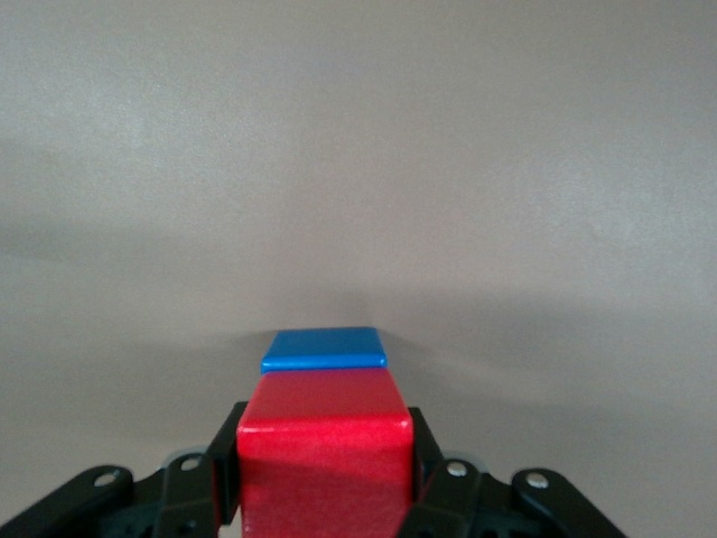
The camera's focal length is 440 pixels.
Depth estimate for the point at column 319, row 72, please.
0.20 m.
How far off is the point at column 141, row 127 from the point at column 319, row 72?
0.09 m.
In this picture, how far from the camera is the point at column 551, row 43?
0.21 m.
